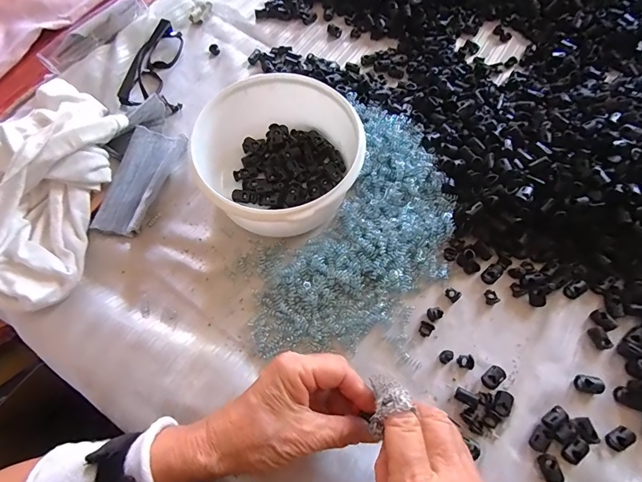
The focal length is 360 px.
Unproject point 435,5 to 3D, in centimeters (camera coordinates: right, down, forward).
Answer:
(14.8, -30.6, 47.8)

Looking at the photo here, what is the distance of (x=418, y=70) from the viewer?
456mm

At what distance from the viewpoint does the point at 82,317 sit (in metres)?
0.33

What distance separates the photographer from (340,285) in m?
0.35

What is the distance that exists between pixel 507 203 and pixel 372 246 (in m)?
0.14

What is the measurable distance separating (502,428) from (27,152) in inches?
19.66

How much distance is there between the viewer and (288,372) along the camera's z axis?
24.4 centimetres

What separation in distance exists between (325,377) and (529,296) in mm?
222

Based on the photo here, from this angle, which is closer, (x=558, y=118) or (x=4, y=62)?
(x=558, y=118)

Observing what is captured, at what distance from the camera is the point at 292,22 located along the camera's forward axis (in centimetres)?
50.3

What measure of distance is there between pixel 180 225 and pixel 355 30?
0.35m

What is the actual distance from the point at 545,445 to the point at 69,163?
0.50 metres

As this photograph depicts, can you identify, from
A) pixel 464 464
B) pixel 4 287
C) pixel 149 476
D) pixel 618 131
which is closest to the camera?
pixel 464 464

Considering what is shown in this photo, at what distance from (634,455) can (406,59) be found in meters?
0.46

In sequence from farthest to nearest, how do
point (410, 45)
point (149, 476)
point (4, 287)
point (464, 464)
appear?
point (410, 45) → point (4, 287) → point (149, 476) → point (464, 464)

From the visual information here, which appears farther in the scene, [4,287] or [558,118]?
[558,118]

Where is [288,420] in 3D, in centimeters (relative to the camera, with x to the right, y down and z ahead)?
(-2.2, 11.7, 23.7)

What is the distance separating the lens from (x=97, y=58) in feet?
1.54

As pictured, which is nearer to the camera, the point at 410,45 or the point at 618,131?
the point at 618,131

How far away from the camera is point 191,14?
0.50 meters

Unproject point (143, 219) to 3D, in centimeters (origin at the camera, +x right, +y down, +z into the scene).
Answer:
(-18.7, -2.3, 37.5)

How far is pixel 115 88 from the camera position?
1.442ft

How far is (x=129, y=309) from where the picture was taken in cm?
34.6
